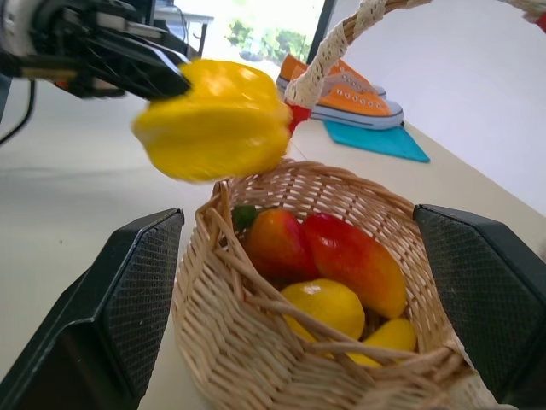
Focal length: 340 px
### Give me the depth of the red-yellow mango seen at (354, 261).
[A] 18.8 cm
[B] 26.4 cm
[B]

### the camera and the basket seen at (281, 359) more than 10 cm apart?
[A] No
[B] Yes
[B]

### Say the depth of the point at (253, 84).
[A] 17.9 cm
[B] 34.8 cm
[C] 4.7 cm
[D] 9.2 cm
[A]

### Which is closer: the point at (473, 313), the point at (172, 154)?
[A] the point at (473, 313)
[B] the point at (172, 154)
[A]

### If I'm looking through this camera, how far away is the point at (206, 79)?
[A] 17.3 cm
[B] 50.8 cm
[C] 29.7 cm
[A]

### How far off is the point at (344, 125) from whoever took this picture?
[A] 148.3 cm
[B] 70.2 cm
[B]

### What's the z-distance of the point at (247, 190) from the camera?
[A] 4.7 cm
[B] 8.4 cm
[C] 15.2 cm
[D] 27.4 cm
[D]

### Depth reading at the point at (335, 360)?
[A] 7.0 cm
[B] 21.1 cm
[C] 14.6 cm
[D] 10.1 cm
[C]

